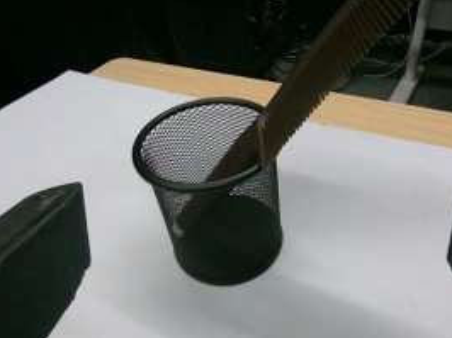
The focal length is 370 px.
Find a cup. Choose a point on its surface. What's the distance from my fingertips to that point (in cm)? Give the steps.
Where the fingertips would meet: at (263, 192), depth ≈ 11.2 cm
Cup: at (228, 243), depth ≈ 22.8 cm
Forward = object depth - fingertip depth = 22.8 - 11.2 = 11.6 cm
Right of the fingertips ≈ -1.2 cm
Down from the fingertips ≈ 3.8 cm
Straight-line distance = sqrt(forward^2 + right^2 + down^2) = sqrt(11.6^2 + (-1.2)^2 + 3.8^2) = 12.3 cm
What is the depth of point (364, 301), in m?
0.233
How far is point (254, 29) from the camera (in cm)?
163.7
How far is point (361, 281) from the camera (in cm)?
24.4
